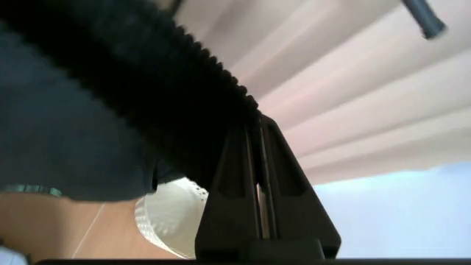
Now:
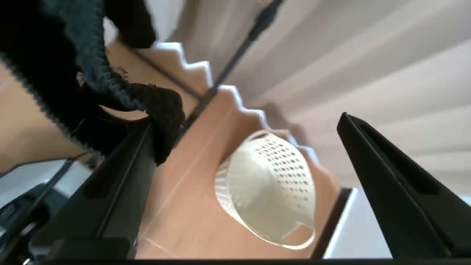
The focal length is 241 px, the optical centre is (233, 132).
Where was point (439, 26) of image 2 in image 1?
[296, 48]
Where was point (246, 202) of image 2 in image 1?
[172, 227]
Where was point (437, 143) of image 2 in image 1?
[319, 139]
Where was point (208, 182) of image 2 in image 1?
[126, 216]
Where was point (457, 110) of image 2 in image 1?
[324, 111]
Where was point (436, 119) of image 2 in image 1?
[313, 120]
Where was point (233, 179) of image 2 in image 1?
[153, 207]
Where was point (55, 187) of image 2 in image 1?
out of view
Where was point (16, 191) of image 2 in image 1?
out of view
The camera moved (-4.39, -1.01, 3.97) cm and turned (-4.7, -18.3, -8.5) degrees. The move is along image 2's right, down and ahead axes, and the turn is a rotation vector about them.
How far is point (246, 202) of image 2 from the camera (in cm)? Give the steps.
Match in image 1: (172, 227)
Lens distortion: small
Corrected for the turn = (172, 227) rotated by (4.7, 18.3, 8.5) degrees = (240, 198)
Disparity in x = 240 - 246 = -6 px, too small to triangulate
Depth: about 121.7 cm
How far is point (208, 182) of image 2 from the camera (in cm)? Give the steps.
Match in image 1: (126, 216)
Lens distortion: small
Corrected for the turn = (126, 216) rotated by (4.7, 18.3, 8.5) degrees = (202, 179)
Disparity in x = 202 - 208 = -6 px, too small to triangulate
Depth: about 121.9 cm
